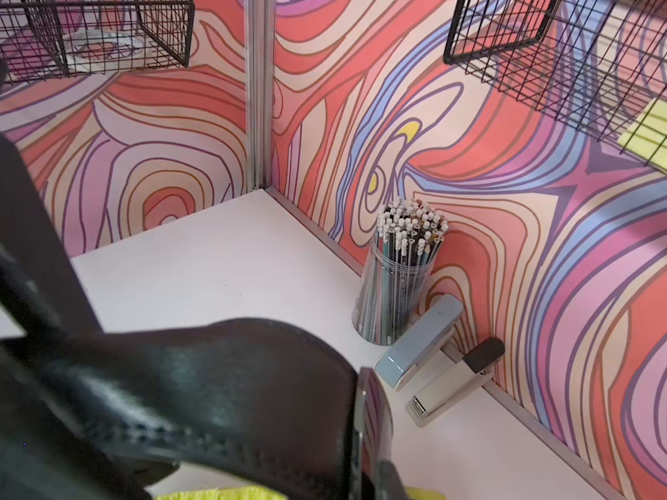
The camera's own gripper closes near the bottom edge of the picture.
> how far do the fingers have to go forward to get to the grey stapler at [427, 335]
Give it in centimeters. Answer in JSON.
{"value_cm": 35.7}
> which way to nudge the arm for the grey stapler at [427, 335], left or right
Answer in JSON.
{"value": "right"}
